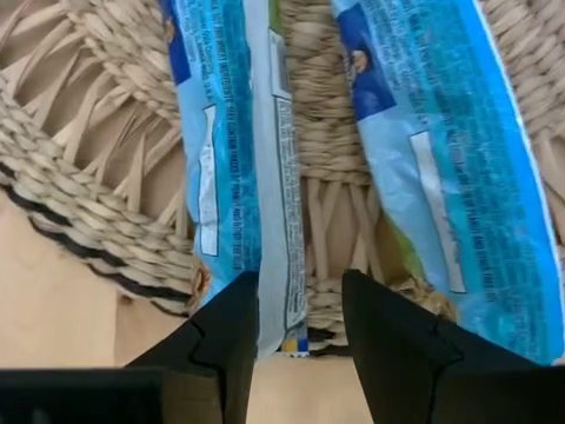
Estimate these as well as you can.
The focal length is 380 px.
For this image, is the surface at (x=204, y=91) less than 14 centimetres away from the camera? Yes
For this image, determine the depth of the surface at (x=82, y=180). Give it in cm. 13.2
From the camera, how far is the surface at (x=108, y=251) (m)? 0.132
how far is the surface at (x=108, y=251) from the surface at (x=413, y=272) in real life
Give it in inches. 4.0
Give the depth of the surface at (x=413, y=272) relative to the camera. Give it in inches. 4.5
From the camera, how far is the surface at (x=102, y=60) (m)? 0.133
